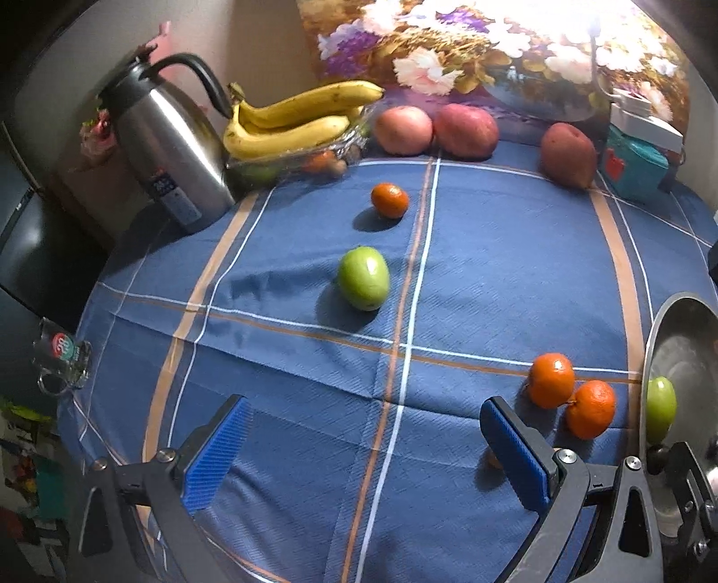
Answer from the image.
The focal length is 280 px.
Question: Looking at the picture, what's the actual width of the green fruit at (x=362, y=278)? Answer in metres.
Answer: 0.038 m

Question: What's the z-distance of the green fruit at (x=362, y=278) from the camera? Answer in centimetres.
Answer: 19.3 cm

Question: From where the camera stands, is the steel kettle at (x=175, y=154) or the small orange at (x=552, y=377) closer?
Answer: The small orange

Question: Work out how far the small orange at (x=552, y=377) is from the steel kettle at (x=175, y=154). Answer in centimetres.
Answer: 42.2 cm

